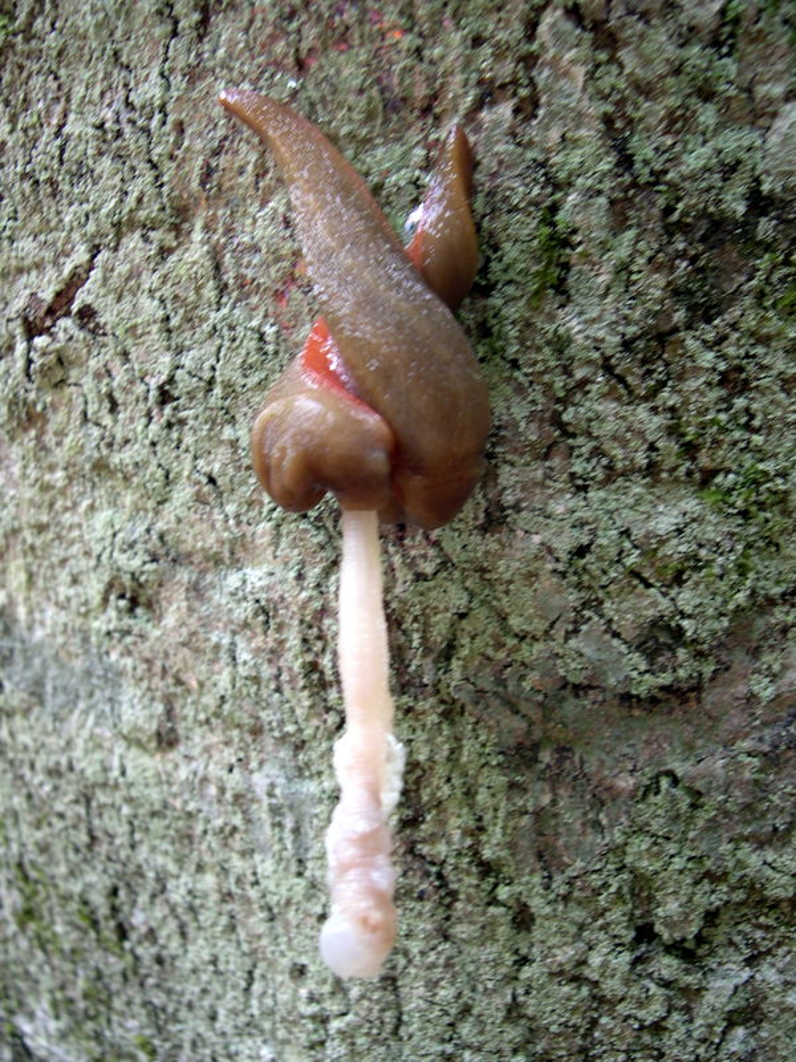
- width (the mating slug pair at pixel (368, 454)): 1.4in.
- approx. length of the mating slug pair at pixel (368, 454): 5.1in.
